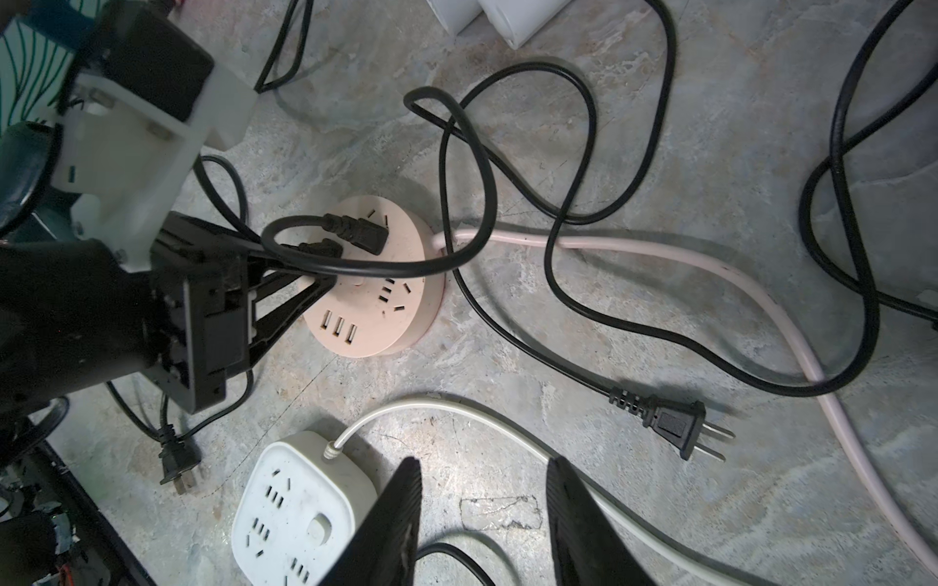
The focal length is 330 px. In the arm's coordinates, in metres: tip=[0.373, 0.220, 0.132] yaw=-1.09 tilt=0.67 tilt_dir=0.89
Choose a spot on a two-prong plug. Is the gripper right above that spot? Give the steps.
Two-prong plug: at (675, 420)
Spot straight below the gripper: (535, 402)
Error right in the image ≈ 0.076 m
Error up in the image ≈ -0.001 m
Image right, in the arm's axes = (cos(yaw), sin(yaw)) = (cos(-1.09), sin(-1.09)) = (0.462, -0.887)
Image up, in the arm's axes = (-sin(yaw), cos(yaw)) = (0.887, 0.462)
Move = error right × image right + error up × image up = 0.076 × (0.462, -0.887) + (-0.001) × (0.887, 0.462) = (0.034, -0.068) m
Goal = tip + move = (0.373, 0.220) + (0.034, -0.068) = (0.407, 0.152) m
Distance to move = √(0.034² + (-0.068)²) = 0.076 m
Lined up (within 0.02 m)? 0.076 ≥ 0.02, so no
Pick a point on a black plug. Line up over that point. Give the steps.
Black plug: at (356, 230)
Spot straight below the gripper: (535, 402)
Error right in the image ≈ -0.108 m
Error up in the image ≈ 0.102 m
Image right, in the arm's axes = (cos(yaw), sin(yaw)) = (cos(-1.09), sin(-1.09)) = (0.462, -0.887)
Image up, in the arm's axes = (-sin(yaw), cos(yaw)) = (0.887, 0.462)
Move = error right × image right + error up × image up = -0.108 × (0.462, -0.887) + 0.102 × (0.887, 0.462) = (0.041, 0.143) m
Goal = tip + move = (0.373, 0.220) + (0.041, 0.143) = (0.414, 0.363) m
Distance to move = √(0.041² + 0.143²) = 0.149 m
Lined up already (within 0.02 m)? 0.149 ≥ 0.02, so no
